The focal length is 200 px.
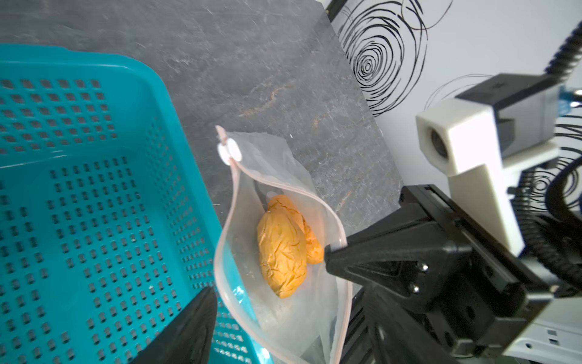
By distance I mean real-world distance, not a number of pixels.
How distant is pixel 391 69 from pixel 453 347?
2.192ft

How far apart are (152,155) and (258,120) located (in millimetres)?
199

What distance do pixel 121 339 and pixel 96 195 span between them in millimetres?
149

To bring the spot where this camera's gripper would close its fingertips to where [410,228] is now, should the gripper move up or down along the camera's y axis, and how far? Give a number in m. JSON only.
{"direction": "up", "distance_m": 0.020}

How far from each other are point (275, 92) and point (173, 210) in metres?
0.310

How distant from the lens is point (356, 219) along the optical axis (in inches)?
18.06

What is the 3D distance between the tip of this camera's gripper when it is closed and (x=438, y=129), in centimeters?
11.2

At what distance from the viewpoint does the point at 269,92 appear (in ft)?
1.393

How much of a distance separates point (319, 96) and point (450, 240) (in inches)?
17.82

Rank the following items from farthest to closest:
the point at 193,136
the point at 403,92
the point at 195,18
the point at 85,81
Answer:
the point at 403,92 > the point at 195,18 > the point at 193,136 > the point at 85,81

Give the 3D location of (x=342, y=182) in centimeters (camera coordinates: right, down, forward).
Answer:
(12.1, -0.2, 46.7)

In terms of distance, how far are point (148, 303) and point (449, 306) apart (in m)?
0.291

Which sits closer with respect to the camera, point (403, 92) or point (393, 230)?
point (393, 230)

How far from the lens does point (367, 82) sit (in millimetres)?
675

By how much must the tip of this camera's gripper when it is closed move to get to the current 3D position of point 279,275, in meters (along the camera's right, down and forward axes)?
(-0.011, 0.040, 0.119)

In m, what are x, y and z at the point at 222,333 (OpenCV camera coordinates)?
(-0.071, 0.147, 0.213)

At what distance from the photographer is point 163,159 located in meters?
0.221

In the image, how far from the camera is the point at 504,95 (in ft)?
0.314

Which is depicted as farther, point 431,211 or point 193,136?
point 193,136

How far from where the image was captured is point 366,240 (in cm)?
15.2

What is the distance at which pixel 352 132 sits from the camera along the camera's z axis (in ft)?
1.783

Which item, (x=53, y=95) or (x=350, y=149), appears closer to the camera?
(x=53, y=95)

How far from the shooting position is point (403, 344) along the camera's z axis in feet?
0.209

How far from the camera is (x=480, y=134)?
9.8 centimetres

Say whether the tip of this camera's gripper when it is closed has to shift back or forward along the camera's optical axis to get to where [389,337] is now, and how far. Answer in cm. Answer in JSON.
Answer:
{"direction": "back", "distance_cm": 2.2}

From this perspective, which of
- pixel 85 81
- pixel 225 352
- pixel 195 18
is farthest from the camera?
pixel 195 18

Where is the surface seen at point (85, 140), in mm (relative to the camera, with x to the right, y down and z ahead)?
(-228, -45, 228)
